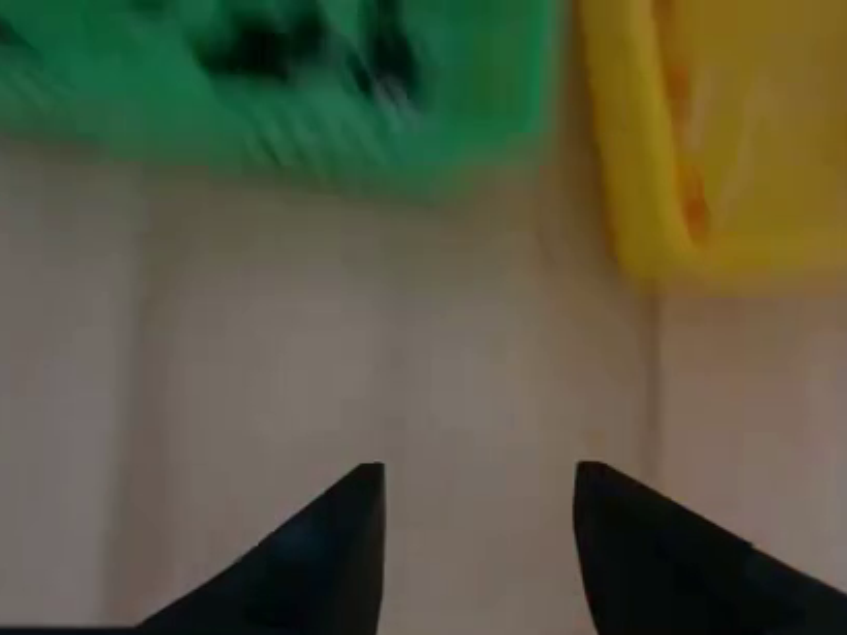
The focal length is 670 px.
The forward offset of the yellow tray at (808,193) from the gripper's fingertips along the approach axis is 97 mm.
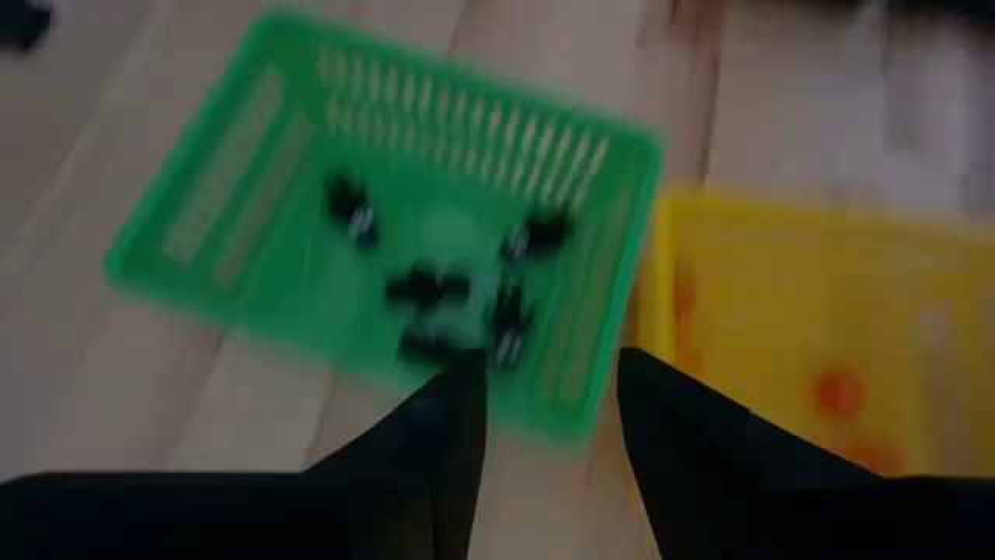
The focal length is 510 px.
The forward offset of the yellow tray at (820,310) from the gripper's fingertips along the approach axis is 110 mm.
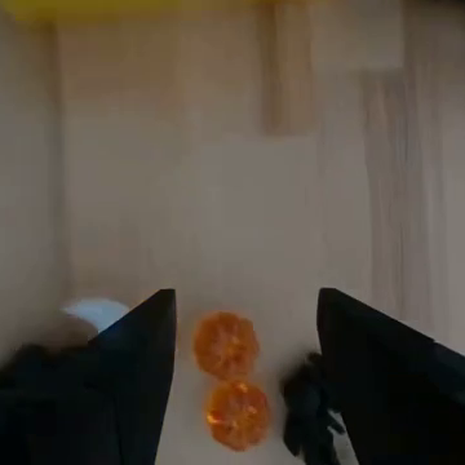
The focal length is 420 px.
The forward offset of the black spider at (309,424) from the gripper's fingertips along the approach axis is 22 mm.
